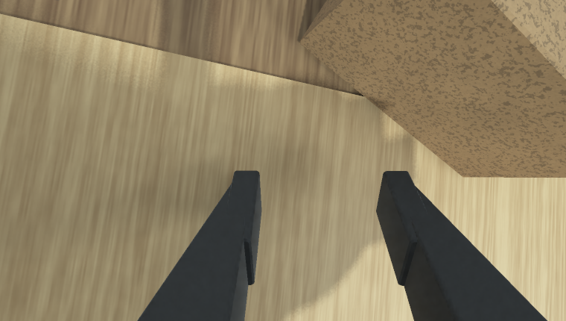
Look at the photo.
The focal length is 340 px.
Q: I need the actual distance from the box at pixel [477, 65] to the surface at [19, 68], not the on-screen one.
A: about 12.7 centimeters
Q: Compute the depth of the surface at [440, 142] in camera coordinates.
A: about 13.5 centimeters
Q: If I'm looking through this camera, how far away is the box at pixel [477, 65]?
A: about 9.0 centimeters
